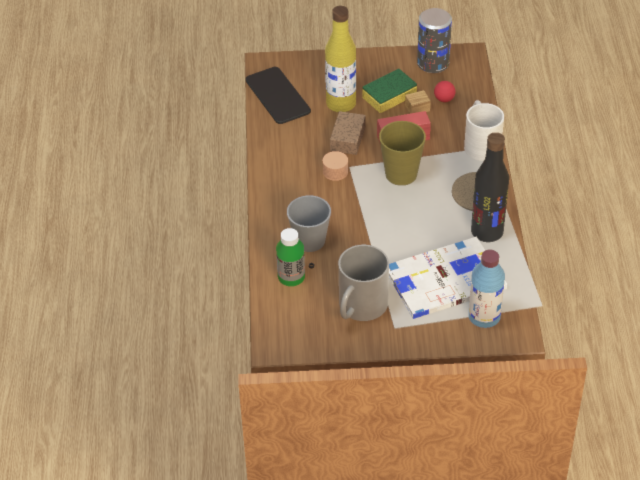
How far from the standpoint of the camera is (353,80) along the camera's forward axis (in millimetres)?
2899

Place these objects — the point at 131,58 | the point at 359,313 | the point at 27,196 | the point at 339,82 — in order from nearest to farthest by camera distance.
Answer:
the point at 359,313 → the point at 339,82 → the point at 27,196 → the point at 131,58

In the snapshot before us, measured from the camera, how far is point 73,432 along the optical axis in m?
3.32

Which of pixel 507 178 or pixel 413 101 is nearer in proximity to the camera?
pixel 507 178

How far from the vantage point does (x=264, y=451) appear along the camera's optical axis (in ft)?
7.65

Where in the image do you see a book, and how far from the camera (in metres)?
(437, 277), 2.620 metres

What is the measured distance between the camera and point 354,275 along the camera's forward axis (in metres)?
2.60

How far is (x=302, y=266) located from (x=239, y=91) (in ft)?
5.15

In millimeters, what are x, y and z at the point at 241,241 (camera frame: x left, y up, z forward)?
(197, -4, 3711)

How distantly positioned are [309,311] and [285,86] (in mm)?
591

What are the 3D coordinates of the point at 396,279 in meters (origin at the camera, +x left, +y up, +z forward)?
(-0.135, -0.070, 2.618)

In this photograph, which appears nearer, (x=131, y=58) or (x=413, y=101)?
(x=413, y=101)

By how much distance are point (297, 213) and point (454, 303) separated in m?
0.33

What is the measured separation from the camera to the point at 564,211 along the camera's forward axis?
3763mm

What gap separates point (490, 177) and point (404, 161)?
212mm

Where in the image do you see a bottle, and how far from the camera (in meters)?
(490,192), 2.599 meters

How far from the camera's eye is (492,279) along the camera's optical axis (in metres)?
2.47

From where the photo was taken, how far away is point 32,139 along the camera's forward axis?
3981mm

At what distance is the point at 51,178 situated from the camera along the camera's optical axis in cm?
387.7
